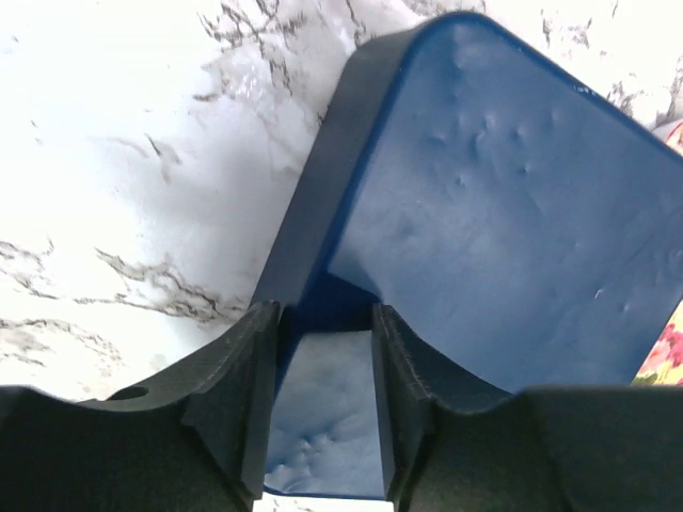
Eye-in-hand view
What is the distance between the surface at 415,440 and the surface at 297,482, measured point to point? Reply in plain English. Roughly 5 inches in a straight line.
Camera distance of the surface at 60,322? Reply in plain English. Maybe 7 inches.
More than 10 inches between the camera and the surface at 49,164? No
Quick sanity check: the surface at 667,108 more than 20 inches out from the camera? No
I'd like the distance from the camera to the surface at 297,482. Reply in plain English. Roughly 6 inches.
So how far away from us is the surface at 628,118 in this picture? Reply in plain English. 6 inches, roughly.
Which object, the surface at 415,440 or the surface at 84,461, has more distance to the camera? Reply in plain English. I'd go with the surface at 415,440.
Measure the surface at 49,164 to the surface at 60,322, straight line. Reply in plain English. ~3 inches
